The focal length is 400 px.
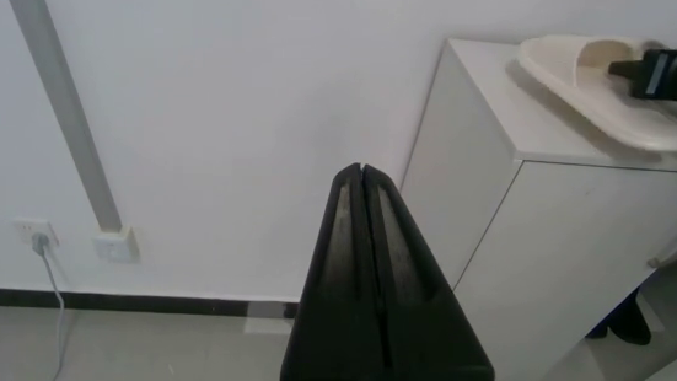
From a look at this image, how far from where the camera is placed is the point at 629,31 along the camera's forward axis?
510 millimetres

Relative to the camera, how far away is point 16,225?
68.1cm

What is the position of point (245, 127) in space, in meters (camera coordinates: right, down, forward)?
(-0.132, -0.089, 0.568)

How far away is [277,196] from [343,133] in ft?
0.516

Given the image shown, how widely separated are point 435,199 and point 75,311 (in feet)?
2.606

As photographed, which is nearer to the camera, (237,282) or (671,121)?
(671,121)

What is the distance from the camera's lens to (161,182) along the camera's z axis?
2.058 ft

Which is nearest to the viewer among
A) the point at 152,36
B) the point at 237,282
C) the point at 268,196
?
the point at 152,36

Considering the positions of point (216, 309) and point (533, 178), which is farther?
point (216, 309)

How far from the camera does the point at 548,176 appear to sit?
1.057 feet

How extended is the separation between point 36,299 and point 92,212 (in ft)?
1.072

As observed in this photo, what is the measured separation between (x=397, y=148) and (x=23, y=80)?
0.506m

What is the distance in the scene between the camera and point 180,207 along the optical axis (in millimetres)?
663

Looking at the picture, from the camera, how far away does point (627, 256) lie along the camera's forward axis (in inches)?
16.00

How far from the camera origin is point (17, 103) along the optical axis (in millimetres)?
532

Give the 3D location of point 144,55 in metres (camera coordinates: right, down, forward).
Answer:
(-0.240, -0.167, 0.495)

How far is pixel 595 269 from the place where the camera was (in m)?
0.418
